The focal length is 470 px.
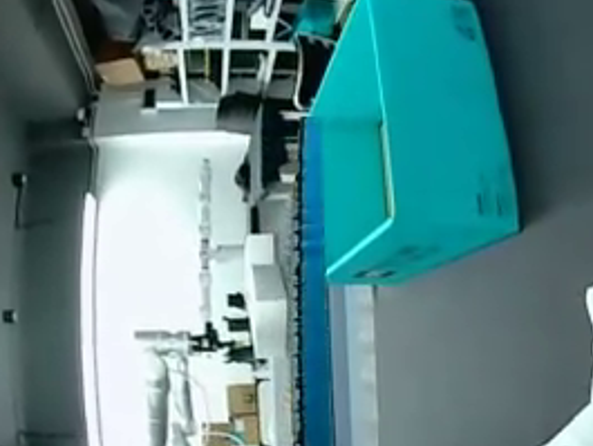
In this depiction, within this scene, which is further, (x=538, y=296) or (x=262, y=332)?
(x=262, y=332)

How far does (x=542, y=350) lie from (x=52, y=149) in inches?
210.31

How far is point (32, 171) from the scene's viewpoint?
4635mm

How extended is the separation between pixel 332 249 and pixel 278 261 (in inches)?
61.06

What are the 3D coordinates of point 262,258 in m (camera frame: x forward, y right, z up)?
(2.443, -0.174, -0.184)

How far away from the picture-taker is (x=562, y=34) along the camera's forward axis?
36.0 centimetres

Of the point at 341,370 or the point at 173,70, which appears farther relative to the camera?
the point at 173,70

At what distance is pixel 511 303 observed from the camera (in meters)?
0.442

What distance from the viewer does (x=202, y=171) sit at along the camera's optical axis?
15.516 feet

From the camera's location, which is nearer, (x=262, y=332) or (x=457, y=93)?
(x=457, y=93)

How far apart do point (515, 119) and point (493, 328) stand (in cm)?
22.5

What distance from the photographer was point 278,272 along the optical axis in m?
2.251

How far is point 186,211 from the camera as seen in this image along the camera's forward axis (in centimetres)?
467.9

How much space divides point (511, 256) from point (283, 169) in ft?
10.869

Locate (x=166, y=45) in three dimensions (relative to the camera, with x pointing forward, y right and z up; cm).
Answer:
(372.8, -109.6, 154.5)

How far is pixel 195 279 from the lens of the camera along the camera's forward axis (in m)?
4.520

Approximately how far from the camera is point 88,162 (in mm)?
4768

